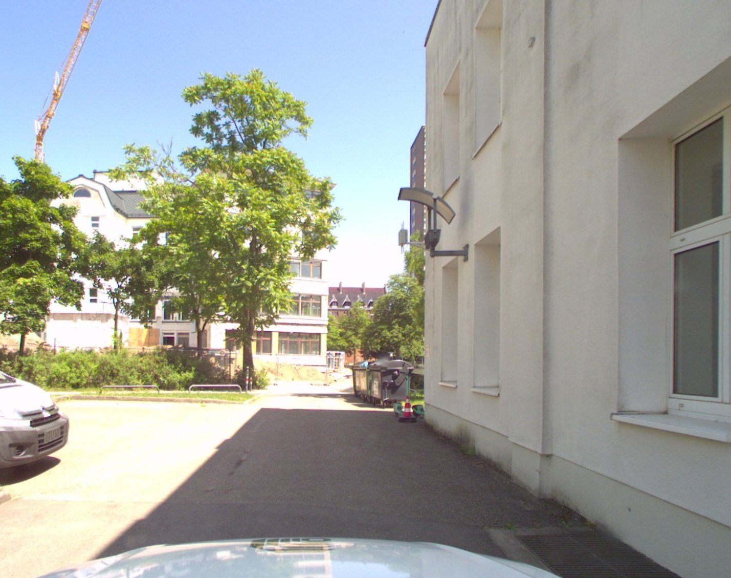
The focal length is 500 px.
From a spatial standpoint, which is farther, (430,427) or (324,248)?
(324,248)

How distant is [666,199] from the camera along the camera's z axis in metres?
4.68

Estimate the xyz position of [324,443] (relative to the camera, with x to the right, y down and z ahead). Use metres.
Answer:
(-0.73, 2.62, 8.31)

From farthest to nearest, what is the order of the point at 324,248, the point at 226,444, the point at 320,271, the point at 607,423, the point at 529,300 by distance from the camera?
the point at 320,271 → the point at 324,248 → the point at 226,444 → the point at 529,300 → the point at 607,423

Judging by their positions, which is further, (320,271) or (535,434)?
(320,271)

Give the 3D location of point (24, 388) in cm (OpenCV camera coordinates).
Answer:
(-463, 130, 598)

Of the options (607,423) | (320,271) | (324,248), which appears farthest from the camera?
(320,271)

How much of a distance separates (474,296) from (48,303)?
18.8 m

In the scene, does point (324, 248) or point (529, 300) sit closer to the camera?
point (529, 300)

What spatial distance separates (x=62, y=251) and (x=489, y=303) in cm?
1970

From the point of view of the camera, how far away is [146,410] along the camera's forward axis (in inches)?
478

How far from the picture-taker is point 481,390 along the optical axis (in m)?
7.50

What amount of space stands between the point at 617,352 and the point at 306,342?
5030cm

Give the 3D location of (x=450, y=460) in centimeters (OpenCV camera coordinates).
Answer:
(119, 245, 722)

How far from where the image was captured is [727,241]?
3442 millimetres

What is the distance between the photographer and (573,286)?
5.23m

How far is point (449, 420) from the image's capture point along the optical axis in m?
9.40

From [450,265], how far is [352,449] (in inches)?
166

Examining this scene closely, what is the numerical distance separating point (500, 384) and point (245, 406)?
9.27 m

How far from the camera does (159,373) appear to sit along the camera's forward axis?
66.2 ft

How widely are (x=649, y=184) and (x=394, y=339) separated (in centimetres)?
5800

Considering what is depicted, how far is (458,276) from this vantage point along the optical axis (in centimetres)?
912

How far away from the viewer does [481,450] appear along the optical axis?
753 cm
